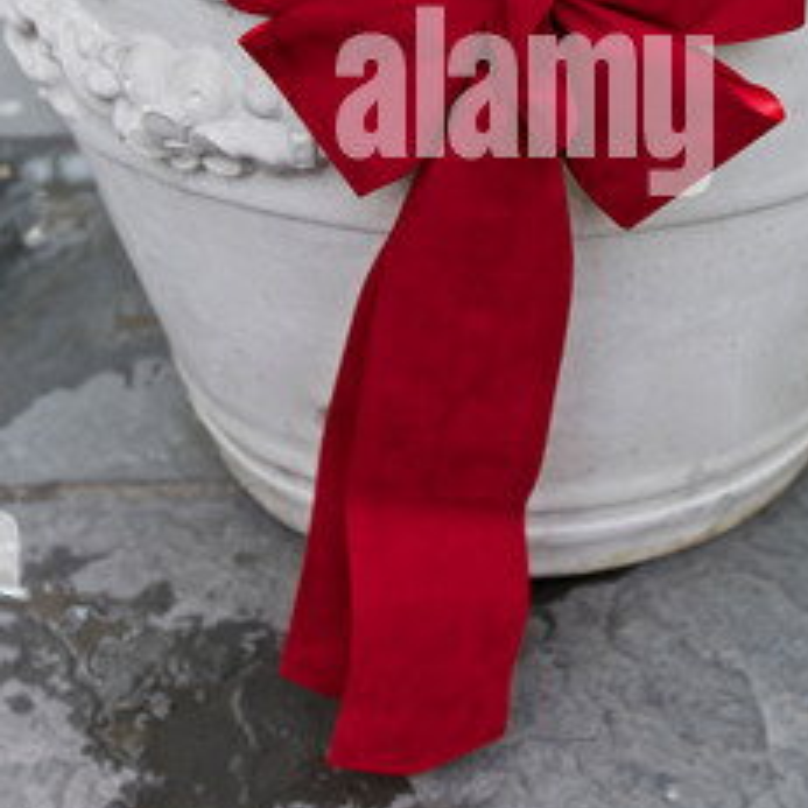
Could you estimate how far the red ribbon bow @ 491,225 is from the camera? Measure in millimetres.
~1108 millimetres

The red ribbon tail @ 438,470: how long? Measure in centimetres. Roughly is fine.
~32 centimetres

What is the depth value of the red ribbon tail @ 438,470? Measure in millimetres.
~1177 millimetres

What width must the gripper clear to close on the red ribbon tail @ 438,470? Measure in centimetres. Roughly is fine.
~11 centimetres

